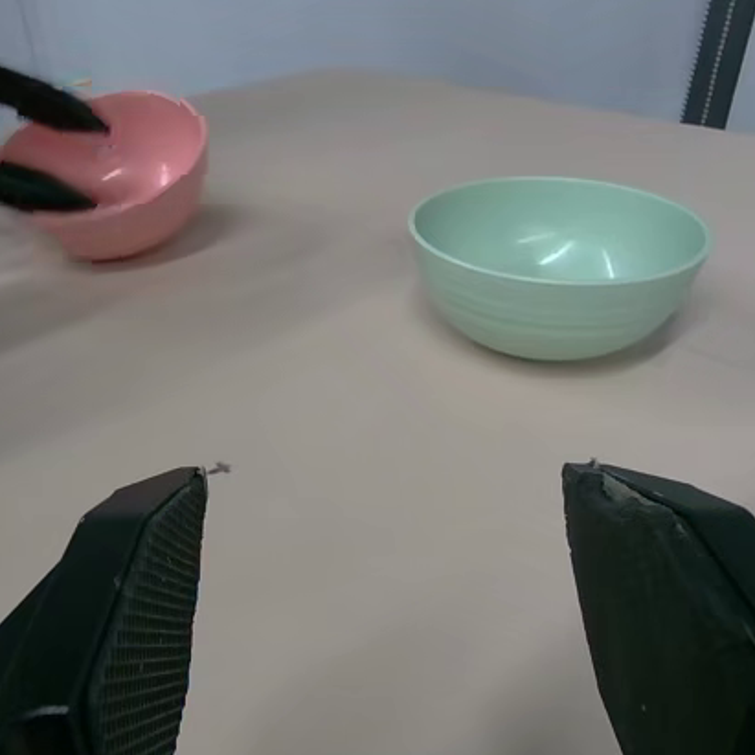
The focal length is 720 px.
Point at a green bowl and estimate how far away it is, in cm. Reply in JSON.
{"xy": [544, 248], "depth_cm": 37.6}
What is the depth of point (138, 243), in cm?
41.8
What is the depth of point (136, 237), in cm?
41.4
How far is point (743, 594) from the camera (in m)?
0.06
